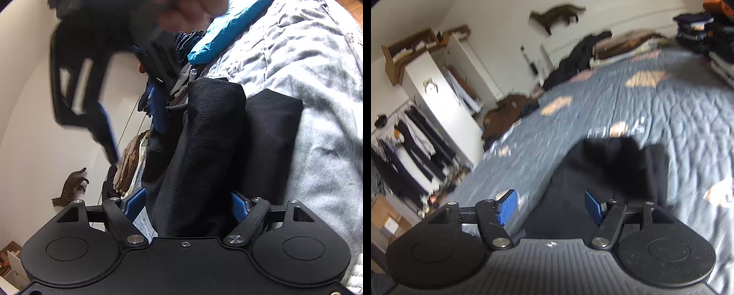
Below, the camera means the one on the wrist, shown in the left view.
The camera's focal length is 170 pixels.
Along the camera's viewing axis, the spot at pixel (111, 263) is 45mm out.
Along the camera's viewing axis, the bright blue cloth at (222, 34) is 419mm out.
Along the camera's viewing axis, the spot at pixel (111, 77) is 1878mm out.
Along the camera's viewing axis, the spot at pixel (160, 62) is 164mm out.
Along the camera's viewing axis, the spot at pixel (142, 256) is 52mm out.
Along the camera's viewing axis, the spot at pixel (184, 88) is 768mm out.
